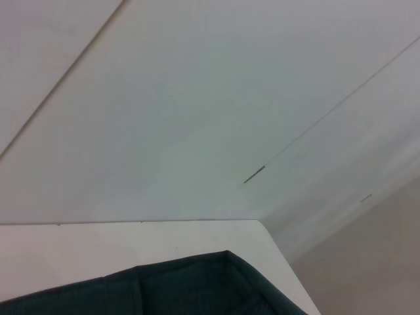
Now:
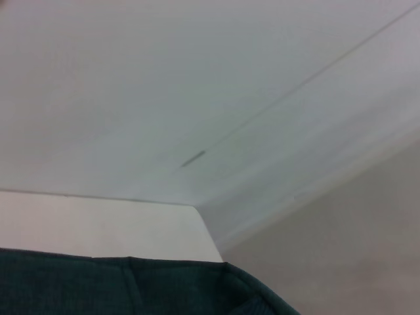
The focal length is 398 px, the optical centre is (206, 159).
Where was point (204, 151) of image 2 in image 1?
[264, 166]
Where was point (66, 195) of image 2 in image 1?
[140, 221]
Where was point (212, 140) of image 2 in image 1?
[271, 154]
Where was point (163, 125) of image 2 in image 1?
[224, 147]
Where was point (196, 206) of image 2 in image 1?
[260, 219]
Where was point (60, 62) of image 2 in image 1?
[132, 105]
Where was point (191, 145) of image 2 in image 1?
[252, 162]
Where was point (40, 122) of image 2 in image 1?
[116, 159]
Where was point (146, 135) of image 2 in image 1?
[208, 158]
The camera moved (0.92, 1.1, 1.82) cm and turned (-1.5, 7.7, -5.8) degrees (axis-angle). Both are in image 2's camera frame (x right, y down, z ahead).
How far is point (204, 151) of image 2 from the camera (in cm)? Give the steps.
In image 1: (264, 166)
Lens distortion: small
Without the rotation = (264, 166) rotated by (1.5, -7.7, 5.8) degrees = (210, 159)
Disparity in y = 159 − 151 = 8 px, too small to triangulate
Estimated depth ≈ 59.4 cm
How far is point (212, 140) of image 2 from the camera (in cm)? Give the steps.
In image 1: (271, 154)
Lens distortion: small
Without the rotation = (271, 154) rotated by (1.5, -7.7, 5.8) degrees = (218, 148)
Disparity in y = 148 − 140 = 8 px, too small to triangulate
Estimated depth ≈ 56.8 cm
